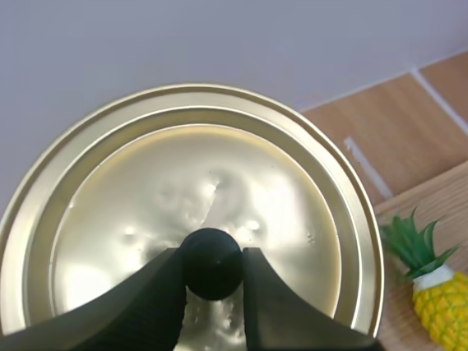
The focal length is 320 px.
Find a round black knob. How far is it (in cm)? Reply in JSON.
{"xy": [213, 274], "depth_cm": 12.1}
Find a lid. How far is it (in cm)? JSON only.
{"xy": [171, 161], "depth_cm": 15.4}
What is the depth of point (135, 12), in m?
0.187
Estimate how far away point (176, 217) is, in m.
0.148
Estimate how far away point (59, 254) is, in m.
0.140
